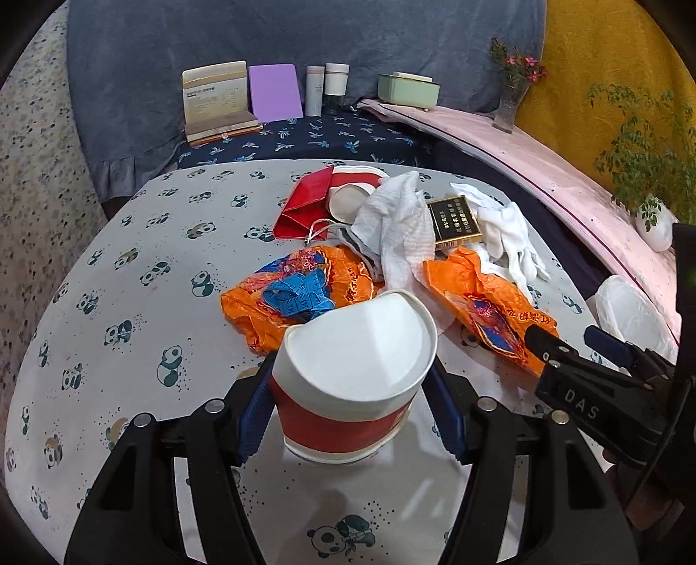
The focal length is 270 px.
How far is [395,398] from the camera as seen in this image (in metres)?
0.070

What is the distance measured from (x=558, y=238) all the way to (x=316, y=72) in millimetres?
868

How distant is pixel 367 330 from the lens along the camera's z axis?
82 mm

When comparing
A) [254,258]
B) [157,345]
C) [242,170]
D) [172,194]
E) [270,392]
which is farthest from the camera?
[242,170]

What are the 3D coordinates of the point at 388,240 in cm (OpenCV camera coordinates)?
(3.0, -3.1, 20.0)

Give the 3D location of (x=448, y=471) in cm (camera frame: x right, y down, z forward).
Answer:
(6.1, 11.6, 12.6)

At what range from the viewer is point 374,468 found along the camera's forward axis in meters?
0.128

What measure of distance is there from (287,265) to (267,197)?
15.7 centimetres

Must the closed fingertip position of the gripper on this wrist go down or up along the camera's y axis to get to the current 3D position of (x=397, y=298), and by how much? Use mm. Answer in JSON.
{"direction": "up", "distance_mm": 29}

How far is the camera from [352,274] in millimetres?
202

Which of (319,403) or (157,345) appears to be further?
(157,345)

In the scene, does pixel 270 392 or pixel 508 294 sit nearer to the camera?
pixel 270 392

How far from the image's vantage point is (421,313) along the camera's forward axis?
87mm

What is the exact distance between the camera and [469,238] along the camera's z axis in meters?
0.226

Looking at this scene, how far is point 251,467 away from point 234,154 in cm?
57.9

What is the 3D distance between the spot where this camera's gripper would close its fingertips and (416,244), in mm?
100

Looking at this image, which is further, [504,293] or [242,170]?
[242,170]

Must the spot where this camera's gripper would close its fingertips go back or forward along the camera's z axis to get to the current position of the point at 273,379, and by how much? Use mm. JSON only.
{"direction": "back", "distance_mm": 46}

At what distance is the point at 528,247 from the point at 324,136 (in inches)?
22.38

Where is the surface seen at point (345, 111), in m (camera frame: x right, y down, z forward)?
(-0.013, -0.638, 0.857)

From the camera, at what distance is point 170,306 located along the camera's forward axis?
0.628 ft

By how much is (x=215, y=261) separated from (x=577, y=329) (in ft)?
1.236

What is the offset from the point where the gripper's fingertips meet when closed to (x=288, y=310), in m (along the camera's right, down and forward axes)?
(-0.039, -0.017, 0.040)

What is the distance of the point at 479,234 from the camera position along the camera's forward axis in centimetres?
22.2

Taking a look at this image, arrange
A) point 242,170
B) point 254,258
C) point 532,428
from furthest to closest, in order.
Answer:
1. point 242,170
2. point 254,258
3. point 532,428

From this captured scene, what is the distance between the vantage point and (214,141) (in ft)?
1.888

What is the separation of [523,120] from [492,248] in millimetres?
1153
